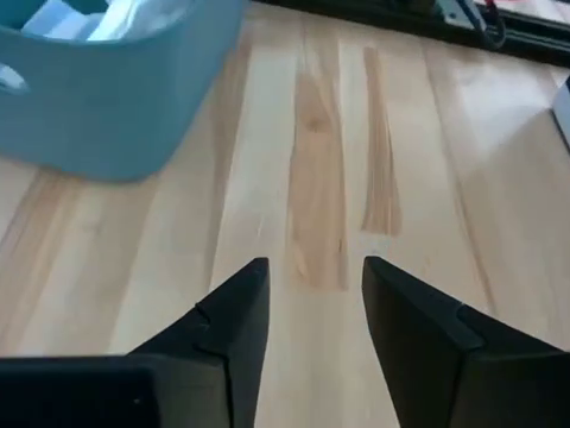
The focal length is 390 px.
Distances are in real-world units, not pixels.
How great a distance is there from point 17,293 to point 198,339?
0.20 m

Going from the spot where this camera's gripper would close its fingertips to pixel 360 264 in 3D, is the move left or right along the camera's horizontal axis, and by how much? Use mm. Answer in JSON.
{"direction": "right", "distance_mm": 39}

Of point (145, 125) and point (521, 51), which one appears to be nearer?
point (145, 125)

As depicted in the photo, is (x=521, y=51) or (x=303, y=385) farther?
(x=521, y=51)

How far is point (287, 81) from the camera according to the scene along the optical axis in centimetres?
35.0

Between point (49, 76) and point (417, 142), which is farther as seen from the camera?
point (417, 142)

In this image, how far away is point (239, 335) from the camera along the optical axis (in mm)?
67

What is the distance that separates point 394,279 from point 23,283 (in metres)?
0.21

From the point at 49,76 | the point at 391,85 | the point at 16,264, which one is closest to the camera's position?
the point at 49,76

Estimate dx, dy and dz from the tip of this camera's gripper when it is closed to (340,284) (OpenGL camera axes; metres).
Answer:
(0.024, -0.026, -0.137)

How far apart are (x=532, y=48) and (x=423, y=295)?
1.605 ft

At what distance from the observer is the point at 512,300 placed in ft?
0.86

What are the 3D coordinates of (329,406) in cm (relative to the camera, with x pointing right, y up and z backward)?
(2.4, -10.2, -20.5)

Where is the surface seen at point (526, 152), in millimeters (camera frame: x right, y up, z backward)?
(223, 56, -355)

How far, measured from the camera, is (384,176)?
1.003 ft

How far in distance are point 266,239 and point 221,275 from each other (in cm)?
3.9

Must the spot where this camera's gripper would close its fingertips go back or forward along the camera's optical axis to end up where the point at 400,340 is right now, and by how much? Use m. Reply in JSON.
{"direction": "back", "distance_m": 0.028}

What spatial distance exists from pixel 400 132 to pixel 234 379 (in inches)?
12.25

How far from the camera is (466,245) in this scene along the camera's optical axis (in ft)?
0.93

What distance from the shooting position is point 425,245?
27.5 centimetres

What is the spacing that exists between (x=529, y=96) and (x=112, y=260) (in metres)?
0.43

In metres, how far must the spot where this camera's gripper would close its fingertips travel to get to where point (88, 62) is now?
0.14

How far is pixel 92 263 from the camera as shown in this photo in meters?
0.23

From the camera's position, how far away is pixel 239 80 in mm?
339

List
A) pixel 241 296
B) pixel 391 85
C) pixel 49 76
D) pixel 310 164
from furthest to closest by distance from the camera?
pixel 391 85 > pixel 310 164 > pixel 49 76 > pixel 241 296

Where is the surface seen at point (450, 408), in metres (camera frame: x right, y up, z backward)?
(0.027, -0.032, -0.063)

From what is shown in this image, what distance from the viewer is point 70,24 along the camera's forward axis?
29.0 centimetres
